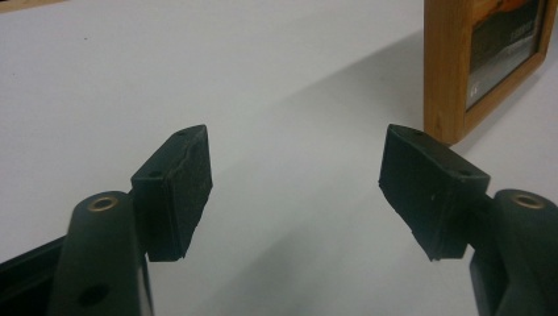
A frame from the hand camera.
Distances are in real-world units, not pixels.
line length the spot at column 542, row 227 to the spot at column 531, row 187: 14.6 centimeters.
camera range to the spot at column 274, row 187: 15.9 centimeters.
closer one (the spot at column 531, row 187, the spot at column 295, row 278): The spot at column 295, row 278.
